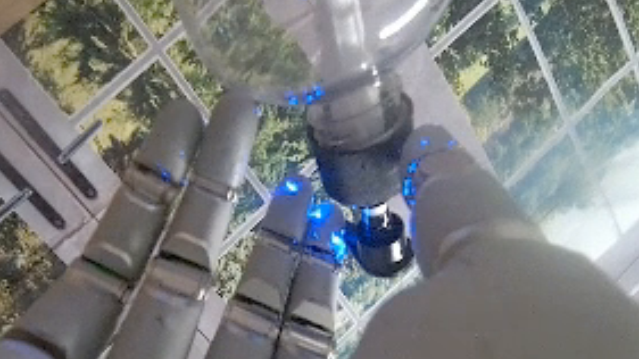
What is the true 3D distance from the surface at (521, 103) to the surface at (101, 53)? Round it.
It's about 51 centimeters.
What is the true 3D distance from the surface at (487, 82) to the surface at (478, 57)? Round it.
It's about 3 centimeters.
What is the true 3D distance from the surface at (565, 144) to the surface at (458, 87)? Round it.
It's about 18 centimeters.
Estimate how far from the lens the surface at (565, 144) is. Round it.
It's about 73 centimeters away.
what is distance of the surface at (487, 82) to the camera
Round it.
Looks like 69 centimeters.
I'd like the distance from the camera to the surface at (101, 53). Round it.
About 53 centimeters from the camera.
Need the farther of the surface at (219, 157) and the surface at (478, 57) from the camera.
The surface at (478, 57) lies farther out.
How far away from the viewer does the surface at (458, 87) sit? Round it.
About 68 centimeters from the camera.
